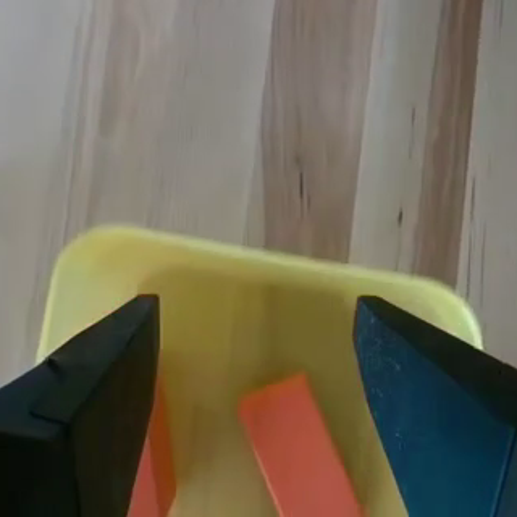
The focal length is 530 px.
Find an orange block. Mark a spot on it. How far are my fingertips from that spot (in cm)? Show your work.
Where the fingertips would meet: pixel (266, 322), depth ≈ 11.0 cm
Orange block: pixel (302, 469), depth ≈ 19.0 cm
Ahead = object depth - fingertip depth = 19.0 - 11.0 = 8.0 cm
Right of the fingertips ≈ 2.1 cm
Down from the fingertips ≈ 6.8 cm
Total distance = √(ahead² + right² + down²) = √(8.0² + 2.1² + 6.8²) = 10.7 cm
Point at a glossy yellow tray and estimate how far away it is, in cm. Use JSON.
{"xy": [256, 304], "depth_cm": 21.7}
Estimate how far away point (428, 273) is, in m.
0.213
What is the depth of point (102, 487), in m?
0.068
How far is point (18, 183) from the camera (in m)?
0.231
